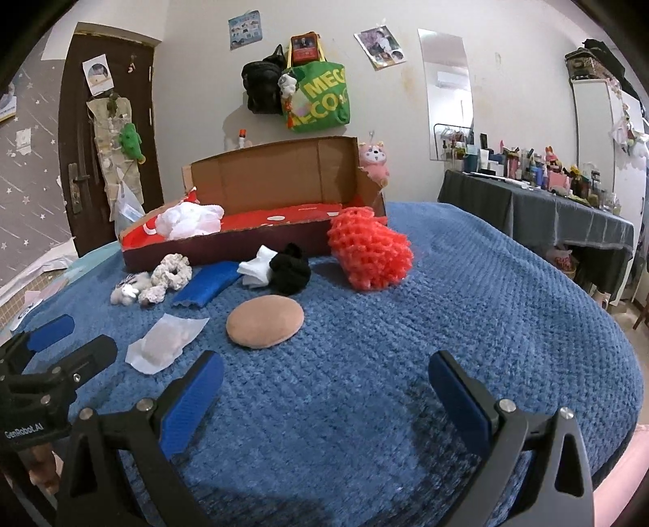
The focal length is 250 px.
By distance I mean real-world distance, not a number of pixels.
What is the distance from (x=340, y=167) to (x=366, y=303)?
35.9cm

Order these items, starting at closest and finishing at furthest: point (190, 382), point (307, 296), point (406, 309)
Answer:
point (190, 382)
point (406, 309)
point (307, 296)

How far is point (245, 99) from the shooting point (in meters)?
1.093

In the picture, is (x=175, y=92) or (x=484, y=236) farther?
(x=175, y=92)

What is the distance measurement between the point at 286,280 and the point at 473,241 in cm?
24.6

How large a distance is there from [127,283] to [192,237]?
0.096 meters

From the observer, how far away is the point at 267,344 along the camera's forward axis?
146 millimetres

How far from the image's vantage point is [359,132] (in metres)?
1.165

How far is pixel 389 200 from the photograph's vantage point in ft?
4.402

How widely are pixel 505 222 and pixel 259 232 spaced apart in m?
0.841

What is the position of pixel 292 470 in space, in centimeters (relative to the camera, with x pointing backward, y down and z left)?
(-8.0, 7.7, 1.3)

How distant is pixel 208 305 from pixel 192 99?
1.626m

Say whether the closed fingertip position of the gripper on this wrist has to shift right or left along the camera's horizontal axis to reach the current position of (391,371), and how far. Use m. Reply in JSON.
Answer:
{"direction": "right", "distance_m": 0.034}

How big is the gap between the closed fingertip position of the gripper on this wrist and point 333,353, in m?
0.015

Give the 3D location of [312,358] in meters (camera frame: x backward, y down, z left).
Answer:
(-0.140, 0.045, 0.008)

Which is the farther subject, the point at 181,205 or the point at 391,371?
the point at 181,205

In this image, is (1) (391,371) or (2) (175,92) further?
(2) (175,92)

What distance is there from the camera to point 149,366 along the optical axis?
0.129m

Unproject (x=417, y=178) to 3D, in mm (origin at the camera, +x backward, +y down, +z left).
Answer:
(-1258, -588, -528)

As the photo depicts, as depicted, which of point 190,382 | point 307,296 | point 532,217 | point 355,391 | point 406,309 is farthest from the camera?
point 532,217

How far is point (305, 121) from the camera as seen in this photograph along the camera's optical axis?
3.422ft

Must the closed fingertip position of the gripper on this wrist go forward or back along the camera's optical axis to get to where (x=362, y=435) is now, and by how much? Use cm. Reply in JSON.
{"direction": "back", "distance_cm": 3.6}

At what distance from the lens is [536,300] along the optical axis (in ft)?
0.508

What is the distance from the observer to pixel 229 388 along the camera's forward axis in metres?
0.121

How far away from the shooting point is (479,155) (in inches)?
40.22

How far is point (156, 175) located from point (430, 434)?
1885 mm

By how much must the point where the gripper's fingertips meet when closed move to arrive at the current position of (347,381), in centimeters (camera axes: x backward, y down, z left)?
(0.7, 1.5, -1.1)
